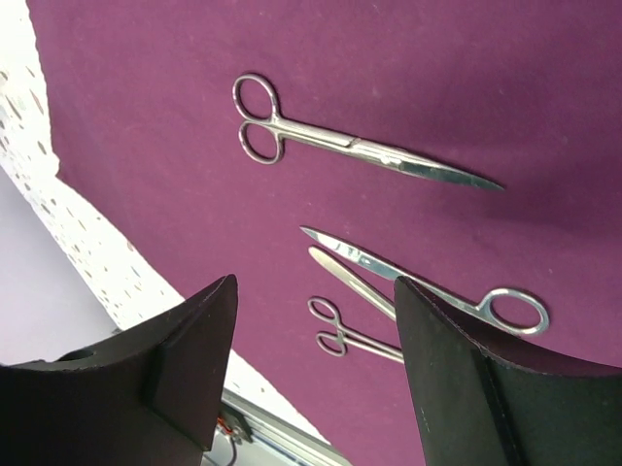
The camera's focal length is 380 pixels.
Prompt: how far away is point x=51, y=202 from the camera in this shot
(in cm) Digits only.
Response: 52.3

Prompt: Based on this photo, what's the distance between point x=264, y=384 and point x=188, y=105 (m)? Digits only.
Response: 0.320

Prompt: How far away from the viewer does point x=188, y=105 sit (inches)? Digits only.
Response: 9.0

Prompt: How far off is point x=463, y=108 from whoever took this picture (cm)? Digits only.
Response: 13.8

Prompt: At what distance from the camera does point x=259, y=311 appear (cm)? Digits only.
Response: 32.8

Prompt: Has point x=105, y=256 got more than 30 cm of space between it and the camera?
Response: yep

